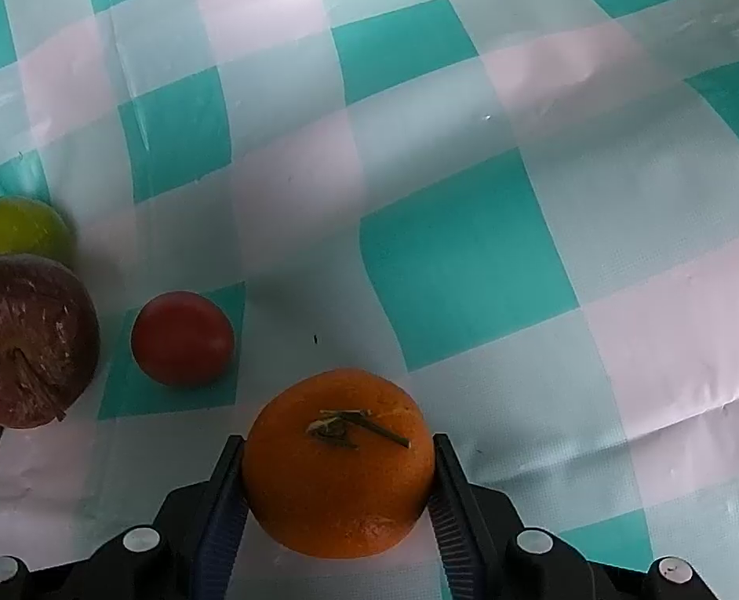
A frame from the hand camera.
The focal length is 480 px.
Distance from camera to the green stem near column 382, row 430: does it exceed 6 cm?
yes
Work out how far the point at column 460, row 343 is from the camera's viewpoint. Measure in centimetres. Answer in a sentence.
The distance between the lens and the point at column 460, row 343 is 13.5 cm.
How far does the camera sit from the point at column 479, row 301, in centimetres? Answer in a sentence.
The point at column 479, row 301 has a depth from the camera of 13.1 cm.
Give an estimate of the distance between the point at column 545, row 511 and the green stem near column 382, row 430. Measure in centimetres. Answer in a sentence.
The point at column 545, row 511 and the green stem near column 382, row 430 sit about 5.3 cm from each other.
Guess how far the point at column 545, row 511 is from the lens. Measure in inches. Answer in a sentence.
The point at column 545, row 511 lies at roughly 4.4 in from the camera.
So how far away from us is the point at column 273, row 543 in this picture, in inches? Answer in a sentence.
The point at column 273, row 543 has a depth from the camera of 4.6 in.
